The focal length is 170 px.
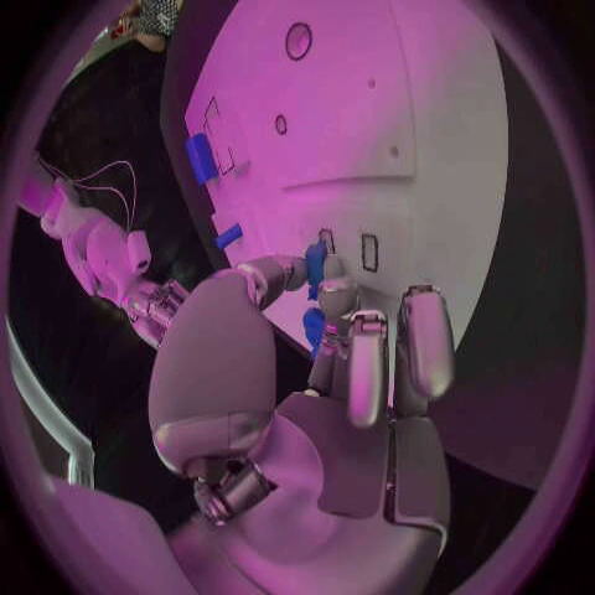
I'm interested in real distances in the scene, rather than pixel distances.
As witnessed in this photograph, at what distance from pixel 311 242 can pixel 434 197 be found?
0.10 metres

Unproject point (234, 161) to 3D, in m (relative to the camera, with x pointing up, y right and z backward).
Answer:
(0.113, -0.068, -0.145)

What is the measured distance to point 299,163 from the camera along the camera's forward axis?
11.2cm

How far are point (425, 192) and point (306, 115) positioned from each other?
84 mm

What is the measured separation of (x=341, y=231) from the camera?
0.12 meters

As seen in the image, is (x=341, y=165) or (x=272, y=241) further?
(x=272, y=241)

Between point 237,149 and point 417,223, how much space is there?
170mm

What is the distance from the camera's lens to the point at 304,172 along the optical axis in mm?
114

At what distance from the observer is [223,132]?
133 millimetres

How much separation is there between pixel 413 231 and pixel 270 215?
13.8cm

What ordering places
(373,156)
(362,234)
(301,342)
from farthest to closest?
(301,342)
(362,234)
(373,156)

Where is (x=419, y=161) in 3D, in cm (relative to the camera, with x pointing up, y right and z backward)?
(5.8, 6.4, -6.5)

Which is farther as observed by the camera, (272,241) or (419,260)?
(272,241)

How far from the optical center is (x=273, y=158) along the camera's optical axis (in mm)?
126

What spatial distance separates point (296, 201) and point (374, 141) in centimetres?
8.0

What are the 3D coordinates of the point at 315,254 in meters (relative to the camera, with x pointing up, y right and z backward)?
(0.027, 0.012, -0.130)

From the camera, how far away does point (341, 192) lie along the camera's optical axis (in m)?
0.11

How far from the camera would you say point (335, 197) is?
0.11 metres

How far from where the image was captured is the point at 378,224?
3.91 inches

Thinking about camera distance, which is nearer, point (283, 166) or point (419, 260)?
point (419, 260)

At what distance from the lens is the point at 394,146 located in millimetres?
67

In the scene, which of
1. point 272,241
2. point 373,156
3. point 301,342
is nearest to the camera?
point 373,156

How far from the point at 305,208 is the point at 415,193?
8.7 cm
